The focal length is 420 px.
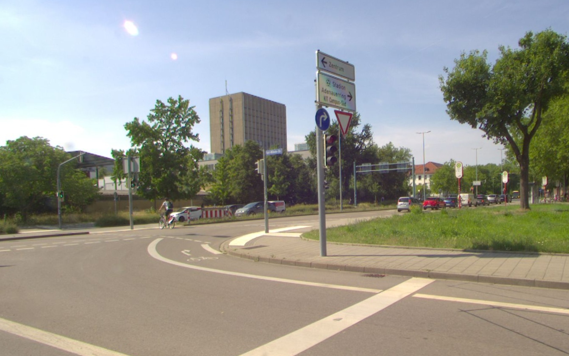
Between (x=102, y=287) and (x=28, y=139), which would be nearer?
(x=102, y=287)

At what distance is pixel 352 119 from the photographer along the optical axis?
11.7 m

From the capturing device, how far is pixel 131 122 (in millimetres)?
53901

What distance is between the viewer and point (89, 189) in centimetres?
4566

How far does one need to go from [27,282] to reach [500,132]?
23148mm

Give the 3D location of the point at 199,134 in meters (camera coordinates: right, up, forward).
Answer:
(-11.04, 5.36, 56.71)

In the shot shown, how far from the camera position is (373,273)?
9.09 metres

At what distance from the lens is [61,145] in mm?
44445

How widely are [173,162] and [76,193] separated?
1070cm

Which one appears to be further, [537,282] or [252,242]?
[252,242]

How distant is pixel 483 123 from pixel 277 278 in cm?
2019

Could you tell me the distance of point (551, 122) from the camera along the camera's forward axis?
48.7 metres

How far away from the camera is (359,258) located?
10.5m

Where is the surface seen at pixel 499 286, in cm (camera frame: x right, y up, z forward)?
(401, -194, 731)

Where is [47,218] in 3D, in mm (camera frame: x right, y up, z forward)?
(-23269, -3967, 43540)

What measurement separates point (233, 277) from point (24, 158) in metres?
39.0

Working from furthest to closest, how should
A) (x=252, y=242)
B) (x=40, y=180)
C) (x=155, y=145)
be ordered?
(x=155, y=145) → (x=40, y=180) → (x=252, y=242)

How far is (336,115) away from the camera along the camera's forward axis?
11.4m

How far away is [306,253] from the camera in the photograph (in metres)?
11.7

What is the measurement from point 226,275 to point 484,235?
26.7 ft

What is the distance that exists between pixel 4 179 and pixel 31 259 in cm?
3092

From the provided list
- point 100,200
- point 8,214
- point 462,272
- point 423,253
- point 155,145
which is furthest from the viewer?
point 100,200

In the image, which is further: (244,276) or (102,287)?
(244,276)
